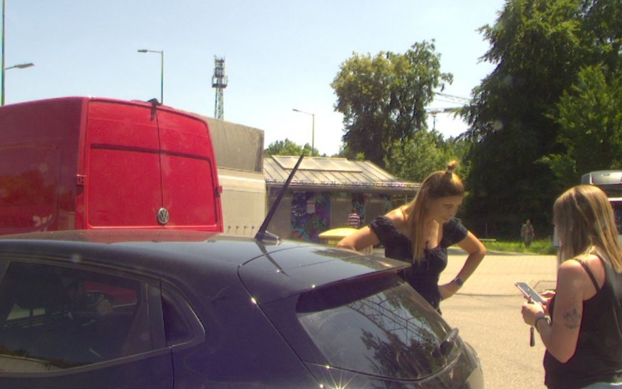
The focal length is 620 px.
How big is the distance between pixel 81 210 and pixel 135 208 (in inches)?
20.7

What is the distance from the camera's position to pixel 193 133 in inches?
233

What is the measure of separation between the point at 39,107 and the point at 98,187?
3.04 feet

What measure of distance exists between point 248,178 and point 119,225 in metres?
4.28

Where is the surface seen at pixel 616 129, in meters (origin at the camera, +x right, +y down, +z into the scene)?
(15.13, -3.05, 32.08)

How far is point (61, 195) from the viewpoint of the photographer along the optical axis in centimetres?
482

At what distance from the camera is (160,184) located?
17.9 feet

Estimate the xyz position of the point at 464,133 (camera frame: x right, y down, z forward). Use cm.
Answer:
(1360, -518, 5658)

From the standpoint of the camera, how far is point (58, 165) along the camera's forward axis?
490cm

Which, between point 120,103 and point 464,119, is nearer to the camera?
point 120,103

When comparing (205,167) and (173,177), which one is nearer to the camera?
(173,177)

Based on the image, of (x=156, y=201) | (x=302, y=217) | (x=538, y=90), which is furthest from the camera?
(x=538, y=90)

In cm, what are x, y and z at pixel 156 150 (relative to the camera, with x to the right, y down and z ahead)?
(-138, -37, 544)

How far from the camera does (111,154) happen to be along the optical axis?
16.5ft

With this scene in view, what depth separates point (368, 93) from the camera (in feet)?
206

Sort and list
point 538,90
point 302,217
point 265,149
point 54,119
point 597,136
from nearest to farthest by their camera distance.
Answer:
point 54,119 → point 265,149 → point 302,217 → point 597,136 → point 538,90

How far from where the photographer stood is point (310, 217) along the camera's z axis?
29.7m

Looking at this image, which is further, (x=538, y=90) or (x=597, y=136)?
(x=538, y=90)

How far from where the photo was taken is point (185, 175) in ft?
18.8

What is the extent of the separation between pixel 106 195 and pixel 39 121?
2.95 feet

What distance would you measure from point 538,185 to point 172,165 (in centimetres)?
4947

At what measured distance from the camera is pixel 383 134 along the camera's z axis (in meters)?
65.7

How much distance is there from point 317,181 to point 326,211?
219cm
